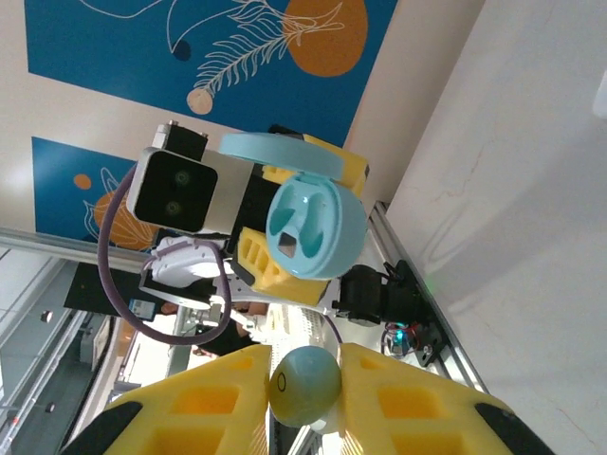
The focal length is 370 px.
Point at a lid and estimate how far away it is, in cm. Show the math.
Pixel: (277, 151)
Opposite edges: (279, 167), (286, 136)
Span in the image = √((286 − 279)² + (167 − 136)²) = 32 px
Real span ≈ 1.1 cm
Distance from the camera = focal length × real span / span in the image = 370 × 1.1 / 32 = 12.7 cm
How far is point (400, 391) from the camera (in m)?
0.070
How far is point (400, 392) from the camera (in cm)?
7.0
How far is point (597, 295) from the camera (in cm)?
34.6
